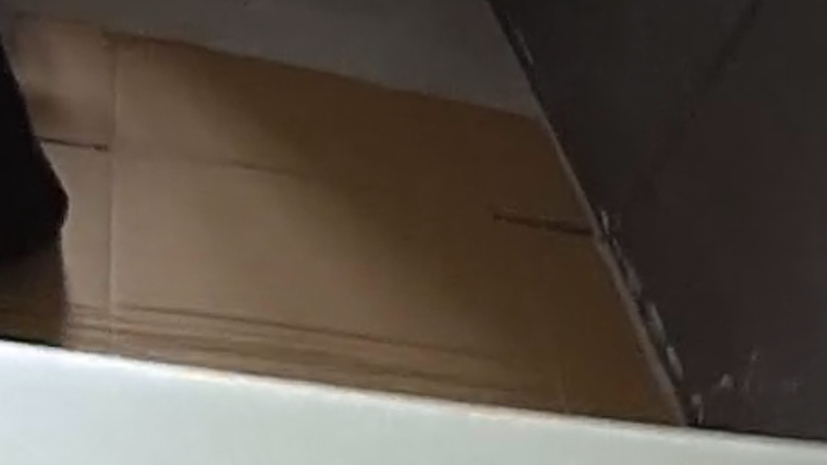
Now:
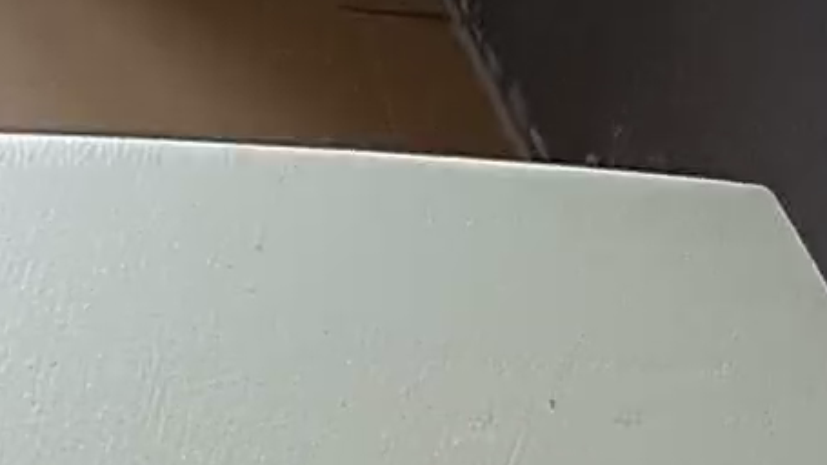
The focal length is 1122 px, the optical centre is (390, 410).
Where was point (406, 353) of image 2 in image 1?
out of view
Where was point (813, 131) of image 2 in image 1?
out of view
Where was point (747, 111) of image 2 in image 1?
out of view
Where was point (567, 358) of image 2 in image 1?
out of view
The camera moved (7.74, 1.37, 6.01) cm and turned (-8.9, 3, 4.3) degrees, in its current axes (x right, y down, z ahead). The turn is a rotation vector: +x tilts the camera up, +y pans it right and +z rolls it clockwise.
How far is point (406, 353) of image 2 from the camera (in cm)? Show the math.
Same point in image 1: out of view, so can't triangulate
Depth by eye ~ 24.1 cm
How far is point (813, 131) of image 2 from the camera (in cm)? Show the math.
Same point in image 1: out of view, so can't triangulate
Depth by eye ~ 73.8 cm
